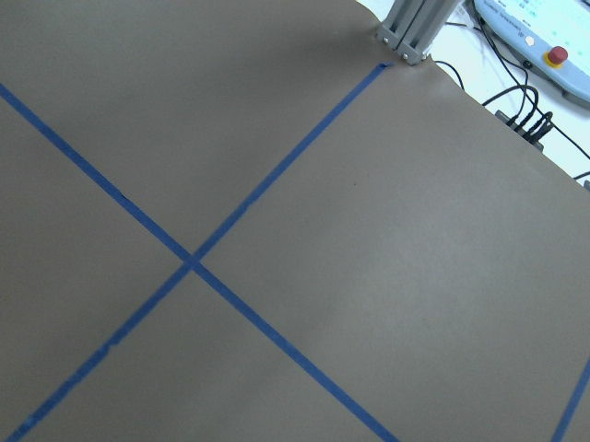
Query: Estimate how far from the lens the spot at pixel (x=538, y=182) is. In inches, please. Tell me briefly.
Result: From the viewpoint of this photo, the spot at pixel (x=538, y=182) is 21.0 in away.
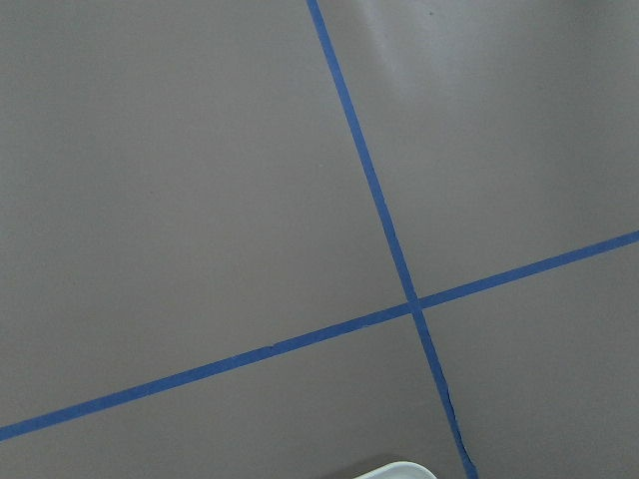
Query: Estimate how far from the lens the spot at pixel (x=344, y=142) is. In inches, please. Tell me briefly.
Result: From the viewpoint of this photo, the spot at pixel (x=344, y=142) is 17.7 in away.
